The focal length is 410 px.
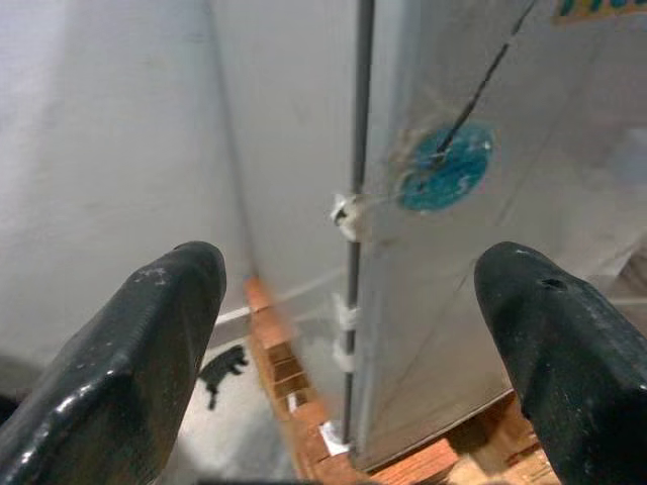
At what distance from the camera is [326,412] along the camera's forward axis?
0.657m

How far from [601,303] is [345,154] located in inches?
9.12

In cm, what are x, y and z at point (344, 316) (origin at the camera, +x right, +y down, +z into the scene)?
(1.7, 7.0, 39.8)

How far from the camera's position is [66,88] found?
21.51 inches

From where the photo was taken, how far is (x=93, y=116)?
58.1 centimetres

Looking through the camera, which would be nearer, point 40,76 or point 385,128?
point 385,128

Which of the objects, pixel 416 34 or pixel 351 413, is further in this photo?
pixel 351 413

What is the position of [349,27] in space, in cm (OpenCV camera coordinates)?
(1.3, -12.4, 23.3)

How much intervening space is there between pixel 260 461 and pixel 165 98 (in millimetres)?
659

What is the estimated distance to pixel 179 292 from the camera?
0.239ft

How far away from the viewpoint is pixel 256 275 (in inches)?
34.85

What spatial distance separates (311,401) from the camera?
70.4 cm

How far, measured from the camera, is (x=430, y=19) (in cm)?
19.5

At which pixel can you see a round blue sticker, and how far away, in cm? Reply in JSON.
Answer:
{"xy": [445, 167], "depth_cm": 25.9}

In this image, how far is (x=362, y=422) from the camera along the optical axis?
0.493 m

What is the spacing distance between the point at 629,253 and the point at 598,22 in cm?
38.9

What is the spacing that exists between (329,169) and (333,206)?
32 millimetres

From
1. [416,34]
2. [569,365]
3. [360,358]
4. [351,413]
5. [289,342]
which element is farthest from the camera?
[289,342]
